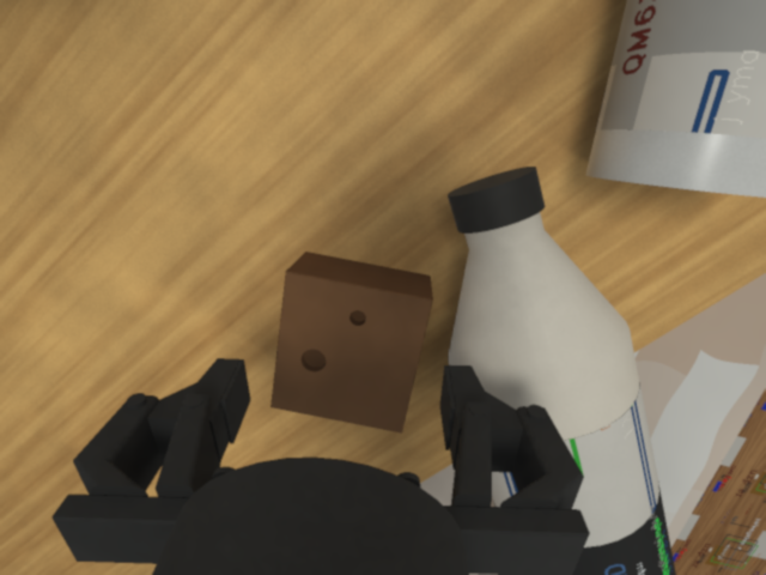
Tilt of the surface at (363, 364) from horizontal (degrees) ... 0
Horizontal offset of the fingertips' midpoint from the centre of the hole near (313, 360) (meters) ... 0.02
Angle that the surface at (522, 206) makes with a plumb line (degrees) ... 68
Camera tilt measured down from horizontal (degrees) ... 71
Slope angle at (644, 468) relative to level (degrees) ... 45
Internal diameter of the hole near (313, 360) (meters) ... 0.01
